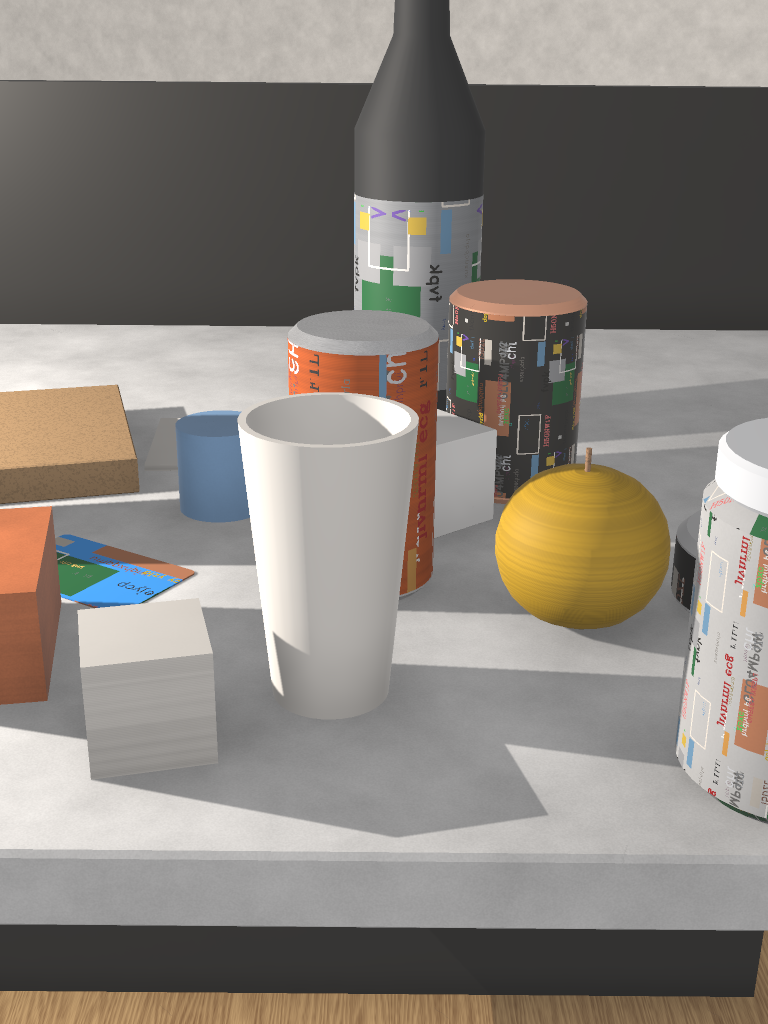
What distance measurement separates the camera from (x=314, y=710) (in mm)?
467

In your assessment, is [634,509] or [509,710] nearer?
[509,710]

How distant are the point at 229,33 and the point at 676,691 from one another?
398.3cm

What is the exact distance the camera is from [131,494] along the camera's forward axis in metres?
0.68

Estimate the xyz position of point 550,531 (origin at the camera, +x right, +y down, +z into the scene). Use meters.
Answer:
(0.068, 0.008, 0.504)

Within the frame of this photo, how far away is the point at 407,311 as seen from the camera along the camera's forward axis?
717 millimetres

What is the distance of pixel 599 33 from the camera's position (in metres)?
3.63

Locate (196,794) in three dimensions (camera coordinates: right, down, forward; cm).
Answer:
(-6.4, 9.7, 42.3)

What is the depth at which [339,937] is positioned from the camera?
1.30 meters

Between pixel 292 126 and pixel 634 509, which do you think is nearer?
pixel 634 509

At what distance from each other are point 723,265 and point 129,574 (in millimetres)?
647

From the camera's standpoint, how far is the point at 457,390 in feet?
2.19

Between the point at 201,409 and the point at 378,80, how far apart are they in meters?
0.25

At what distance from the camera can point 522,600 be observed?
525 mm

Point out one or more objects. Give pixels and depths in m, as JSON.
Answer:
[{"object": "card", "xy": [111, 574], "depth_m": 0.585}, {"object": "cylinder", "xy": [211, 467], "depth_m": 0.636}]

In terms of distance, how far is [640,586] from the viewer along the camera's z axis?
50.9cm

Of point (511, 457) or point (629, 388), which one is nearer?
point (511, 457)

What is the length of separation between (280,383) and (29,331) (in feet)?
0.87
